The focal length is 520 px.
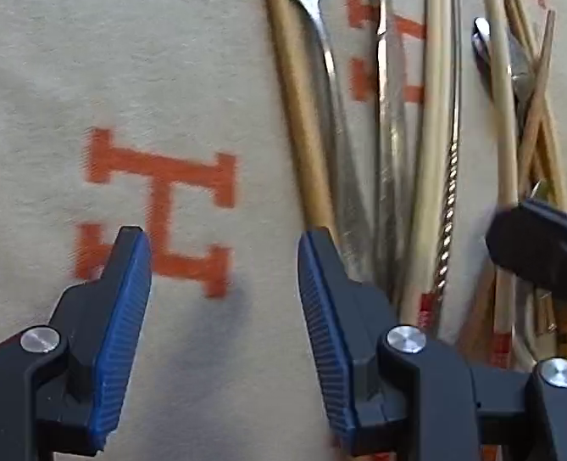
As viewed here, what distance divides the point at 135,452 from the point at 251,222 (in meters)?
0.08

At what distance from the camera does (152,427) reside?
14.7cm

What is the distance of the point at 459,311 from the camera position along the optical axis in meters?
0.20

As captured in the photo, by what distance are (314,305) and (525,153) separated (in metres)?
0.15

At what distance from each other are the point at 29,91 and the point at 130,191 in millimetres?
42

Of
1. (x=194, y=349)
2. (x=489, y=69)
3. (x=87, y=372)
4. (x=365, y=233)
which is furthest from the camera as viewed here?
(x=489, y=69)

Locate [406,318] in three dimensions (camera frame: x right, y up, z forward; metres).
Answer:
(0.043, -0.032, 0.179)

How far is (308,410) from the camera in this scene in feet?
0.55

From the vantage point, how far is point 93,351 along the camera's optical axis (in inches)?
3.20

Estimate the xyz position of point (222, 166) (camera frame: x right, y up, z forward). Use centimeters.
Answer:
(-1.9, 2.0, 15.9)

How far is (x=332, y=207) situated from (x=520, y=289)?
102 mm

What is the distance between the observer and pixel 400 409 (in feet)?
0.26

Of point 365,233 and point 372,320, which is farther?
point 365,233

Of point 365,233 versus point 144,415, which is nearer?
point 144,415

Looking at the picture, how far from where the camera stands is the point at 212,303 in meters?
0.16

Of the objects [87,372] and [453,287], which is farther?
[453,287]

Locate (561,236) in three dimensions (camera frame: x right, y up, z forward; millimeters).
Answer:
(73, -6, 124)

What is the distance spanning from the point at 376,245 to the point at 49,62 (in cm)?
12.3

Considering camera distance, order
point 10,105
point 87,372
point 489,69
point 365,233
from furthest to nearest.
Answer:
point 489,69 → point 365,233 → point 10,105 → point 87,372

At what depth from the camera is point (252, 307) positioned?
0.16 metres

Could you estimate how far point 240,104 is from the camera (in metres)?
0.16

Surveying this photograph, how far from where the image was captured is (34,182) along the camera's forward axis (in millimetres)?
135

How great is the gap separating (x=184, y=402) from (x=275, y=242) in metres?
0.06
